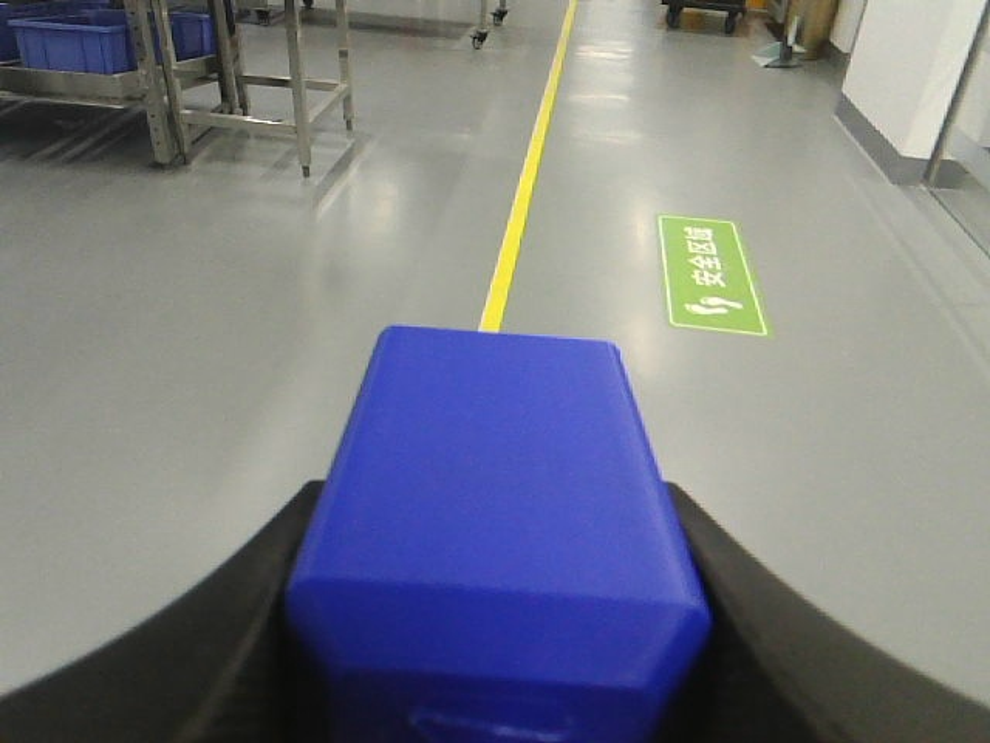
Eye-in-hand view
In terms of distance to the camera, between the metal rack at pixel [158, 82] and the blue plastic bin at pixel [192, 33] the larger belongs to the blue plastic bin.
